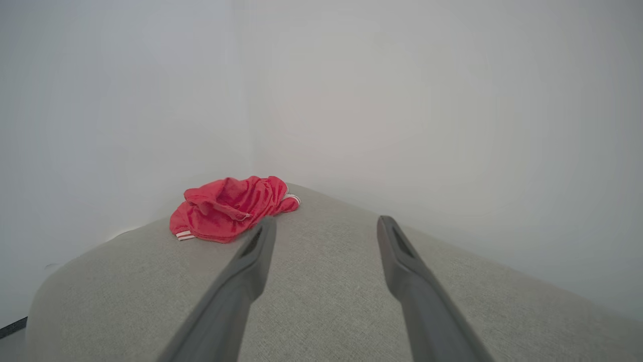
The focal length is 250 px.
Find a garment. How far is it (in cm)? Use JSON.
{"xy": [224, 206], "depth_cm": 37.4}
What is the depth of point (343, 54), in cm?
56.1
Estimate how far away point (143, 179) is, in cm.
80.0
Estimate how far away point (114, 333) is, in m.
0.273
